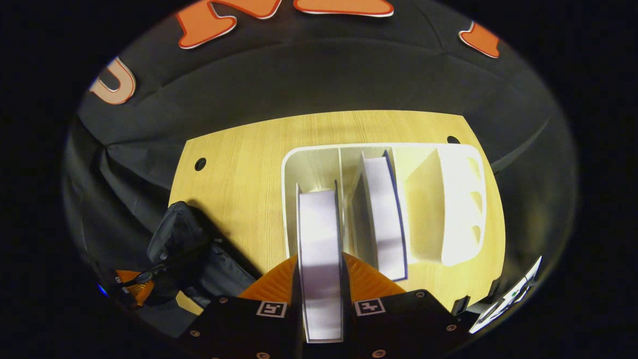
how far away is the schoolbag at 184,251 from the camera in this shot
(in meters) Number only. 0.299
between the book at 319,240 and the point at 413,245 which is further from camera point at 413,245
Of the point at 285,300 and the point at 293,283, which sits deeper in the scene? point at 293,283
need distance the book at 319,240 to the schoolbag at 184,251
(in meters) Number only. 0.408
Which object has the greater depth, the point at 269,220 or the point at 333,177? point at 269,220
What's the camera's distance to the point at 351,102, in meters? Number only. 0.438
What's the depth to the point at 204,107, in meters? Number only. 0.373
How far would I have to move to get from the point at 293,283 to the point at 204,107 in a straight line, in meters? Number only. 0.521
